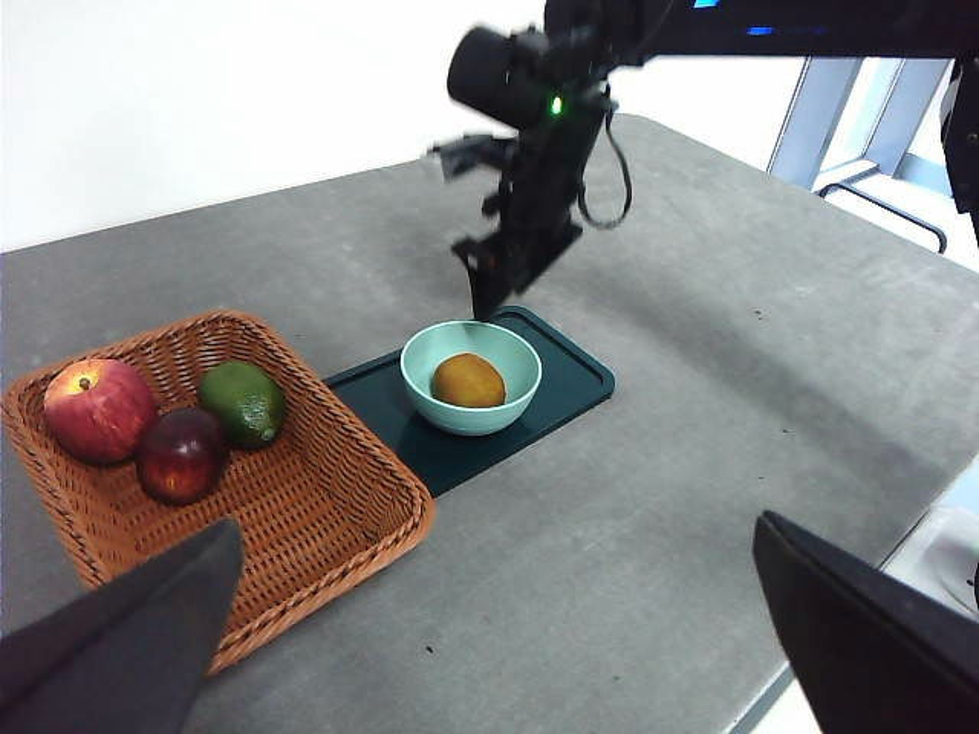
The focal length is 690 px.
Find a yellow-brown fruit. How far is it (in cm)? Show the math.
Pixel: (470, 381)
Edge pixels: (433, 380), (502, 380)
Span in pixels = 502 - 433 = 69 px
True span ≈ 6.0 cm
Distance = focal length × true span / span in pixels = 690 × 6.0 / 69 = 60.0 cm
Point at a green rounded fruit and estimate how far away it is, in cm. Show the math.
Pixel: (243, 404)
Edge pixels: (221, 420), (272, 381)
Span in pixels = √((272 - 221)² + (420 - 381)²) = 64 px
True span ≈ 4.7 cm
Distance = focal length × true span / span in pixels = 690 × 4.7 / 64 = 50.7 cm
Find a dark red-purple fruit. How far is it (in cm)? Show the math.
Pixel: (179, 457)
Edge pixels: (160, 500), (205, 411)
Span in pixels = √((205 - 160)² + (500 - 411)²) = 100 px
True span ≈ 6.7 cm
Distance = focal length × true span / span in pixels = 690 × 6.7 / 100 = 46.2 cm
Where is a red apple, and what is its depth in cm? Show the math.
Pixel: (100, 410)
Edge pixels: (52, 379), (143, 436)
Span in pixels = √((143 - 52)² + (436 - 379)²) = 107 px
True span ≈ 7.3 cm
Distance = focal length × true span / span in pixels = 690 × 7.3 / 107 = 47.1 cm
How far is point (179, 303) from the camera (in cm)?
70.4
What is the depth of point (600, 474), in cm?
58.6
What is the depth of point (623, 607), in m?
0.491
